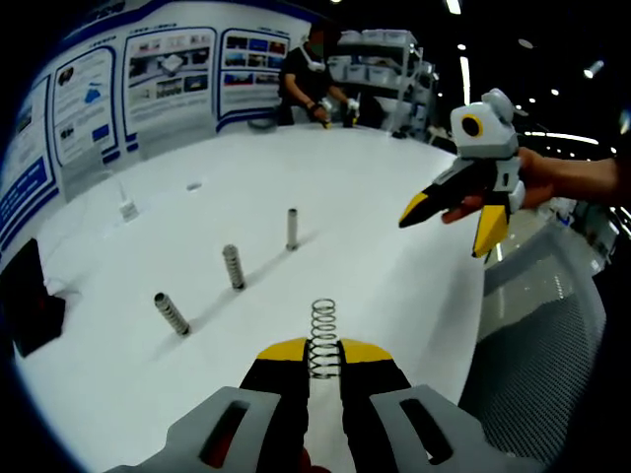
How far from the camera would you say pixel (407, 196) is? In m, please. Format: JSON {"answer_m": 0.458}
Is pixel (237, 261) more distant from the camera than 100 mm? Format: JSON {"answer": true}
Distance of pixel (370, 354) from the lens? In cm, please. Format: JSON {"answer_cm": 8.4}
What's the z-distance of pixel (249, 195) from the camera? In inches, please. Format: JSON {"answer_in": 15.5}
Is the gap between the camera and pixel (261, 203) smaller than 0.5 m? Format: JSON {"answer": true}
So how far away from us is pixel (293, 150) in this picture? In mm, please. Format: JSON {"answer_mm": 690}
